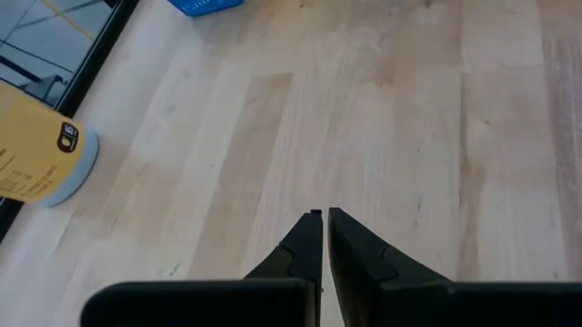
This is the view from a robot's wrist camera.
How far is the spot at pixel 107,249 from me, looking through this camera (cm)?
It's roughly 27.8 cm from the lens.
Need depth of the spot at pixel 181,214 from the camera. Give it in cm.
Its depth is about 25.9 cm.
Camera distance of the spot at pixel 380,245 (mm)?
It's about 75 mm away.
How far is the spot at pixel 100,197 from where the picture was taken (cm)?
Approximately 31.6 cm.
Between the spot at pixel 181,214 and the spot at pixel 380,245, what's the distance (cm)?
About 22.1 cm.
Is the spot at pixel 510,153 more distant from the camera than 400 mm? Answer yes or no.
no
